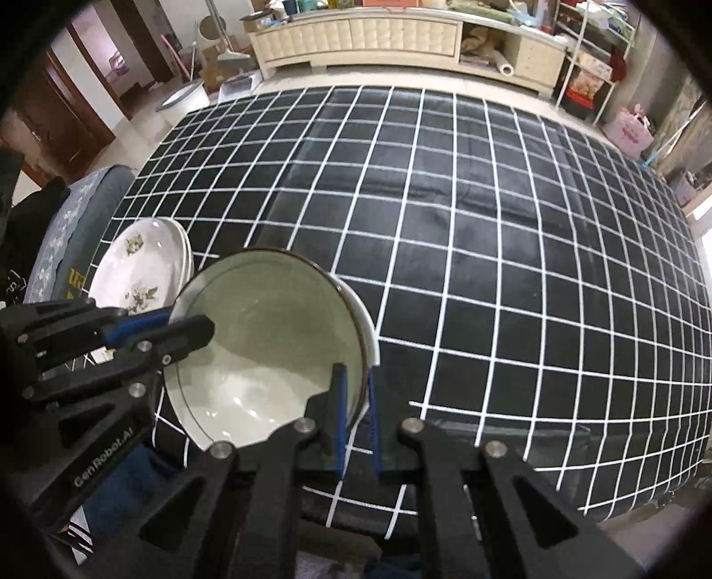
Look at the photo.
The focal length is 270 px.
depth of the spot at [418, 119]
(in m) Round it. 0.31
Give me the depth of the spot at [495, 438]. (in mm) 183
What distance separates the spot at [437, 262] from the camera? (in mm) 238
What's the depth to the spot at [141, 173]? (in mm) 363
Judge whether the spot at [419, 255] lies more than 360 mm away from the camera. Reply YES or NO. NO.
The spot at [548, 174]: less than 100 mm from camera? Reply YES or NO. NO.
